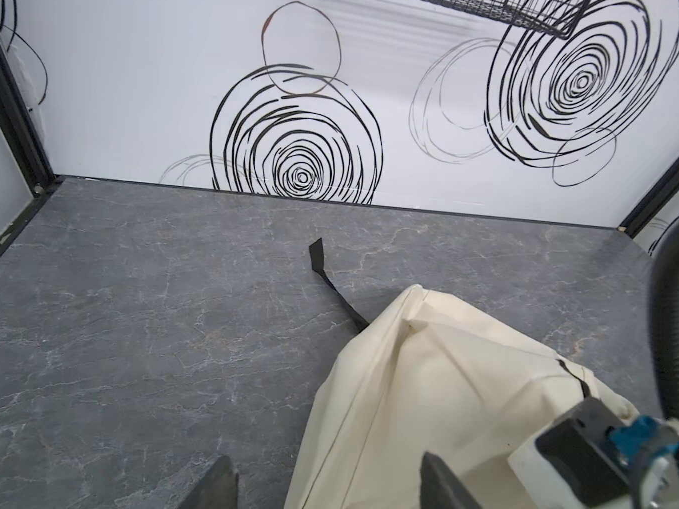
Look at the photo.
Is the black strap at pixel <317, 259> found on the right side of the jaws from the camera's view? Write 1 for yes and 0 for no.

0

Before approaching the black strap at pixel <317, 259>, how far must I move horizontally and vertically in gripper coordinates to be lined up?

left 1.7 cm, down 12.0 cm

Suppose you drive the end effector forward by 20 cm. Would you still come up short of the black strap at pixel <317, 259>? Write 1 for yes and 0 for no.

1

